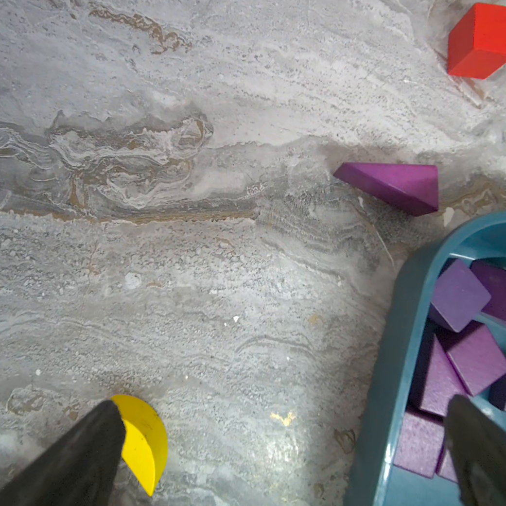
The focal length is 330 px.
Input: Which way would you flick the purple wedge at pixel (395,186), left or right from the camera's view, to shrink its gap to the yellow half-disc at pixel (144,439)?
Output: Left.
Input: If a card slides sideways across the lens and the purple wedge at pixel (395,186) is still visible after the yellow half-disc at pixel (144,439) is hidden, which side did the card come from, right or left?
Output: Left.
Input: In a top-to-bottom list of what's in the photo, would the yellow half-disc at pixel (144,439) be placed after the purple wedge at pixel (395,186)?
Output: Yes.
